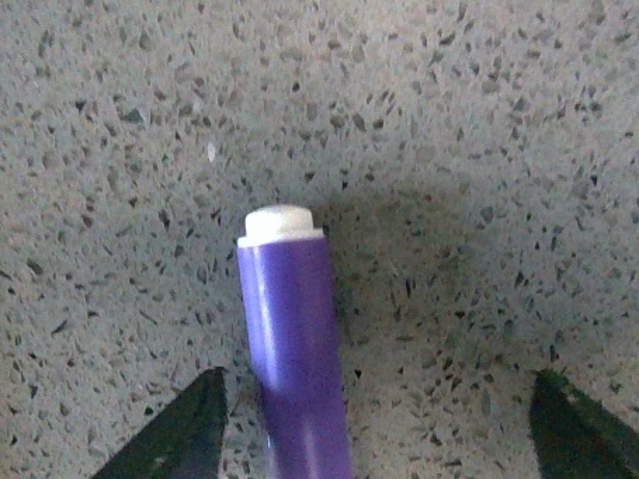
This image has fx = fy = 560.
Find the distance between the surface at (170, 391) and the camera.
4.1 inches
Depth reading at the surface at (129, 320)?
4.1 inches
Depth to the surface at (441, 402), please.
4.0 inches
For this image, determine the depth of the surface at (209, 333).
4.1 inches
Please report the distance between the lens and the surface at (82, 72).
4.2 inches
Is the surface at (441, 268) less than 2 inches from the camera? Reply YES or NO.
NO
